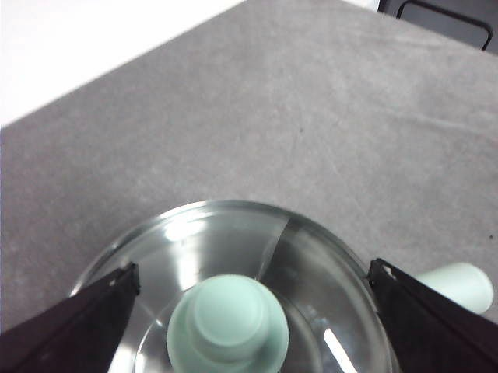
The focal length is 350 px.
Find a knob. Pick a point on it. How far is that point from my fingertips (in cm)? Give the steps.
Where the fingertips would meet: pixel (257, 271), depth ≈ 12.3 cm
Knob: pixel (227, 327), depth ≈ 13.1 cm
Ahead = object depth - fingertip depth = 13.1 - 12.3 = 0.8 cm
Right of the fingertips ≈ -1.1 cm
Down from the fingertips ≈ 2.2 cm
Straight-line distance = sqrt(ahead^2 + right^2 + down^2) = sqrt(0.8^2 + (-1.1)^2 + 2.2^2) = 2.6 cm
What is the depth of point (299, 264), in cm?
21.6
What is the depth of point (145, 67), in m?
0.52
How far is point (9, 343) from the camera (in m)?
0.08
